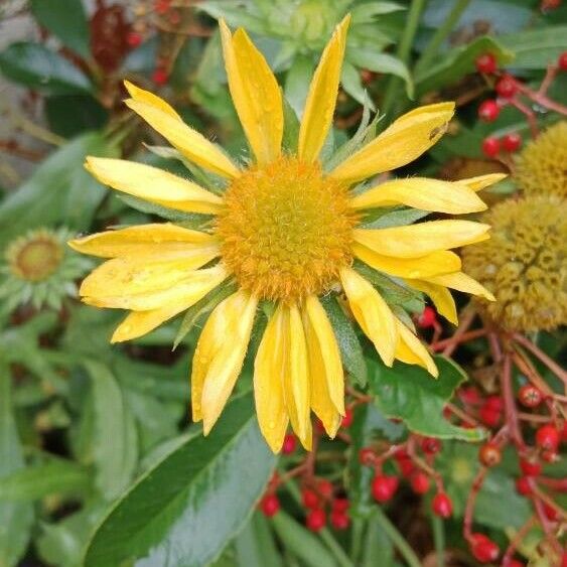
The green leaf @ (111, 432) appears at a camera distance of 31 cm.
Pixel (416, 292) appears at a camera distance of 22 cm.
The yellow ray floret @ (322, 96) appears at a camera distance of 22 cm.
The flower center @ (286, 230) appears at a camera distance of 23 cm.
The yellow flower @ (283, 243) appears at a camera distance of 23 cm.
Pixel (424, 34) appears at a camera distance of 31 cm.
